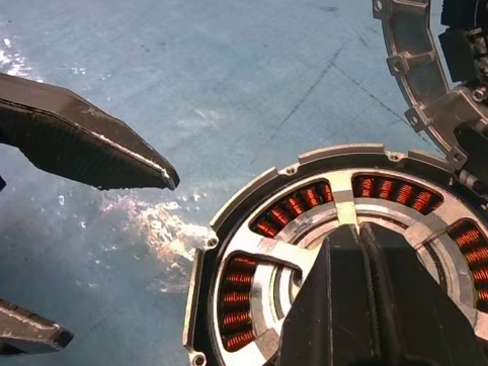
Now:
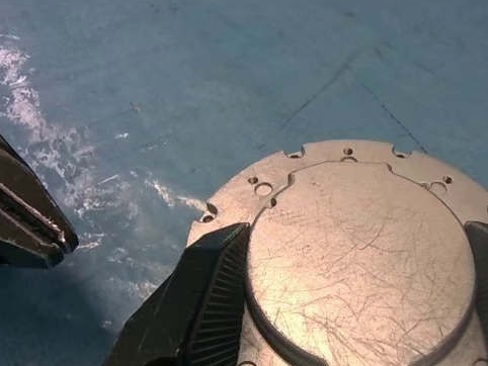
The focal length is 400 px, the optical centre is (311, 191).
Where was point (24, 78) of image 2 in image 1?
hidden
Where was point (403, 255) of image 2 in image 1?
hidden
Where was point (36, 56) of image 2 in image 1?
hidden
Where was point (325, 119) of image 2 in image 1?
[314, 122]
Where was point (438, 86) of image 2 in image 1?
hidden
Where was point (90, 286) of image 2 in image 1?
[108, 324]
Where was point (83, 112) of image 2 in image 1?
hidden
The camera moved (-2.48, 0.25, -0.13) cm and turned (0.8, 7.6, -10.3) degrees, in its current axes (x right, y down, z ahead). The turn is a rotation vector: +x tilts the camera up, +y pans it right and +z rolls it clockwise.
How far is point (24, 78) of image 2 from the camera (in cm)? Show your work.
Same point in image 1: hidden, so can't triangulate
Estimated depth ≈ 19.0 cm
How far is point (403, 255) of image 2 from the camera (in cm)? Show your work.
Same point in image 1: hidden, so can't triangulate
Estimated depth ≈ 9.7 cm
